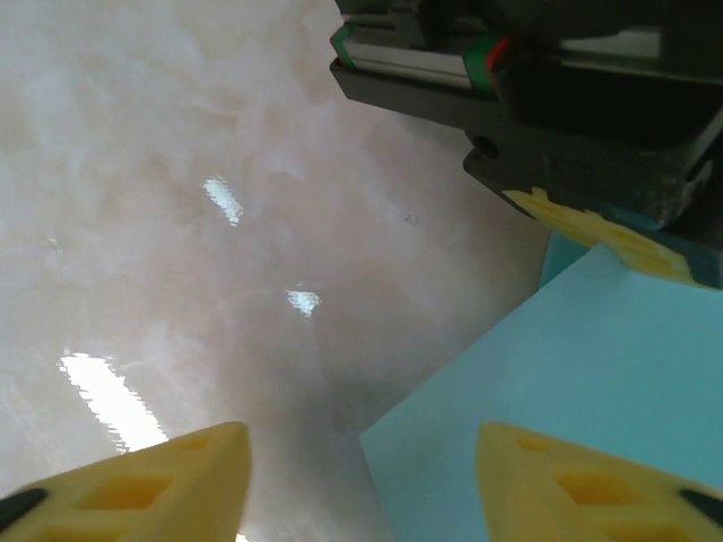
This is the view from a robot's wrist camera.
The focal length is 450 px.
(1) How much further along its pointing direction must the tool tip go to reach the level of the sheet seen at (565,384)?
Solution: around 3.7 cm
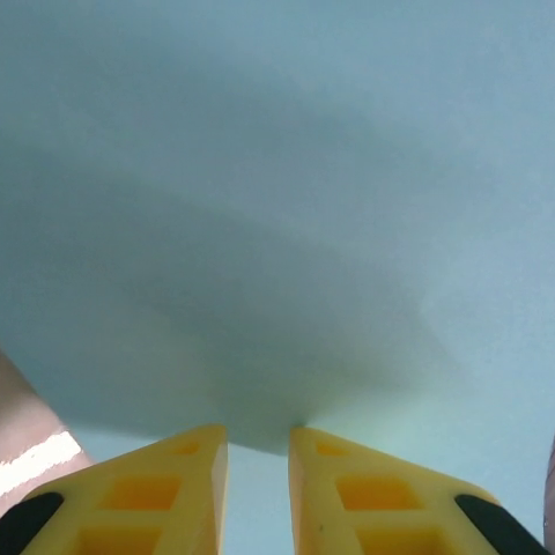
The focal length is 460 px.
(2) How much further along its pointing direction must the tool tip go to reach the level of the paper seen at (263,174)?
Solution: around 3.0 cm
